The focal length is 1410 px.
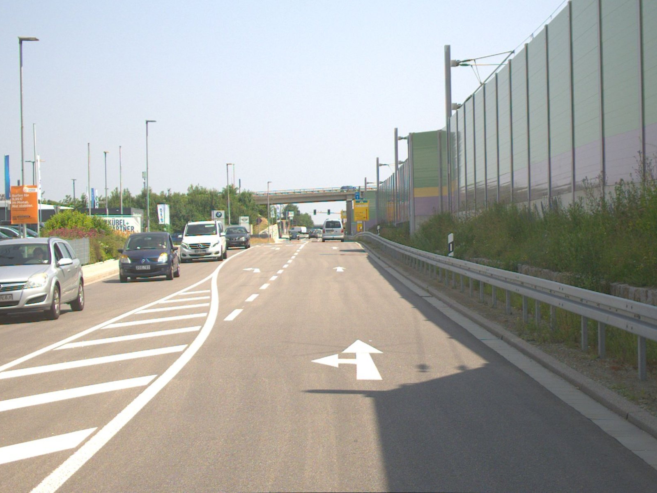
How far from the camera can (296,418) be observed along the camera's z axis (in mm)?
11131

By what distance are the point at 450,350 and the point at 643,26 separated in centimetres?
1213

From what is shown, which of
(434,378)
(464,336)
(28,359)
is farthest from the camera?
(464,336)

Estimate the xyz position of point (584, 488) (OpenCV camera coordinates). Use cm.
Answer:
(150, 141, 822)

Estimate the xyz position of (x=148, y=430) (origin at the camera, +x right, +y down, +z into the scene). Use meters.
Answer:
(-1.33, 1.36, 10.46)

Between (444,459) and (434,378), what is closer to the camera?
(444,459)

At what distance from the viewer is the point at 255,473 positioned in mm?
8801

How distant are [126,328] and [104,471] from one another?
12.6 meters

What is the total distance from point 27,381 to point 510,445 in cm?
611

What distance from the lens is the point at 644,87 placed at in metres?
27.1

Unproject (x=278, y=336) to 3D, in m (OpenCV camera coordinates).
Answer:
(-0.68, 1.22, 19.21)

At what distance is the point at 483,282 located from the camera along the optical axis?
96.0 feet

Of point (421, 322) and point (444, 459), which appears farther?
point (421, 322)

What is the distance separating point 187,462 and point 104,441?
1.04 m

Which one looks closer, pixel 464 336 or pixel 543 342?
pixel 543 342

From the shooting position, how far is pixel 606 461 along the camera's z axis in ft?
30.1

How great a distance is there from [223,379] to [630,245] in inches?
468

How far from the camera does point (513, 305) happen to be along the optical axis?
1022 inches

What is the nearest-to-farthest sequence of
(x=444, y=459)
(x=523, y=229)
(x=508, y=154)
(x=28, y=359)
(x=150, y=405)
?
1. (x=444, y=459)
2. (x=150, y=405)
3. (x=28, y=359)
4. (x=523, y=229)
5. (x=508, y=154)

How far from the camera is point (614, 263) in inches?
844

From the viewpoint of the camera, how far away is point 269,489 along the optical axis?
821cm

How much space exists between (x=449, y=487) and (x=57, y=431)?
3517 millimetres

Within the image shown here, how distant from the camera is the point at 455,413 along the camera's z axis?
11.6 m
